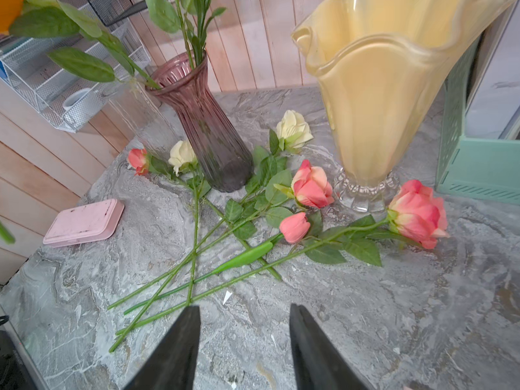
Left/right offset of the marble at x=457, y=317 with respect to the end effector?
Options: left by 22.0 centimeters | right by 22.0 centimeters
right by 22.0 centimeters

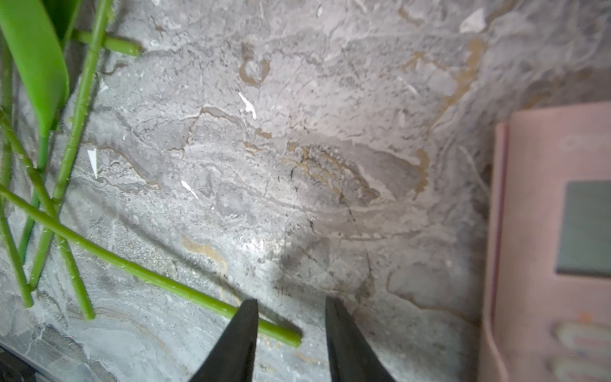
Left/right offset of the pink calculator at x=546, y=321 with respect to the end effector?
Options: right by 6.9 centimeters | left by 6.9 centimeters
right by 6.9 centimeters

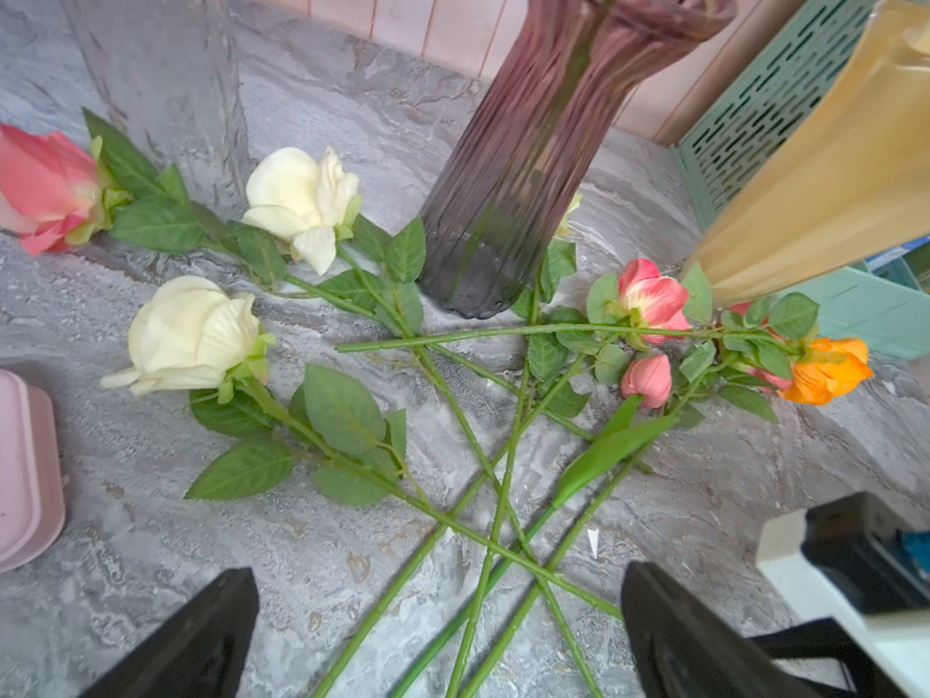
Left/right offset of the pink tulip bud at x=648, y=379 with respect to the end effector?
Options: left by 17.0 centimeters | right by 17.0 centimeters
right by 17.0 centimeters

